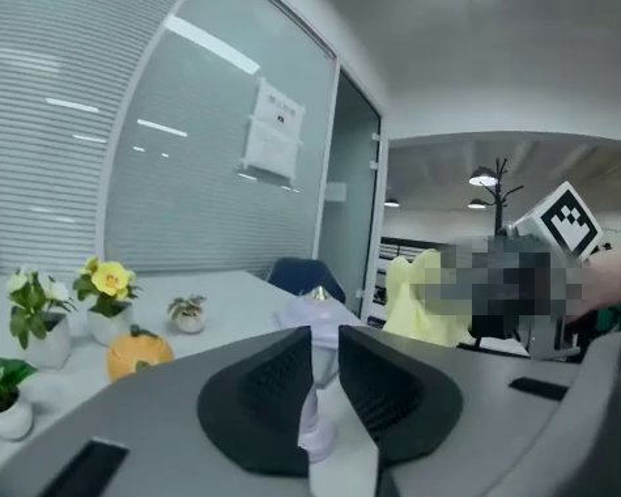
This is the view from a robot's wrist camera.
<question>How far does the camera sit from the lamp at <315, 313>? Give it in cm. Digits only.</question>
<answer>15.9</answer>
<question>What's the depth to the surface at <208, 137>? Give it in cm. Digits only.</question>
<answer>71.7</answer>
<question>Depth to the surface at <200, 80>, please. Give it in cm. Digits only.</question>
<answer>61.3</answer>
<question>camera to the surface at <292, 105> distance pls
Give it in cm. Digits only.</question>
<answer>97.7</answer>
